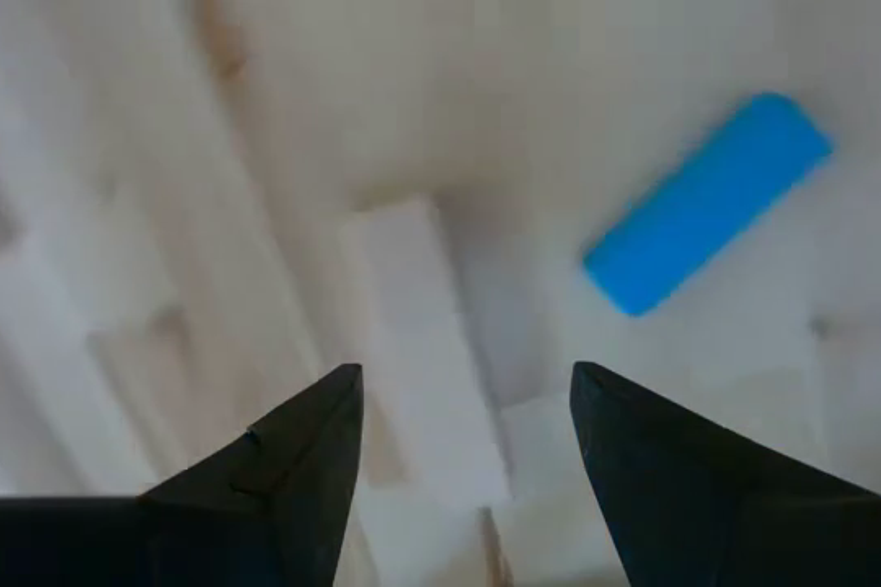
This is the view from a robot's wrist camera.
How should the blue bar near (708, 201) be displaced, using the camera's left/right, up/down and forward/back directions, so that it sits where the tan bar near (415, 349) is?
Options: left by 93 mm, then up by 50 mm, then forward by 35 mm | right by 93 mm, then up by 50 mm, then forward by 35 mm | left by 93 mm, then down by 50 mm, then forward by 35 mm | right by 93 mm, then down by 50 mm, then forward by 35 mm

left by 93 mm, then down by 50 mm, then forward by 35 mm

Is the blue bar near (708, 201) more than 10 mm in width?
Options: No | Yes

Yes

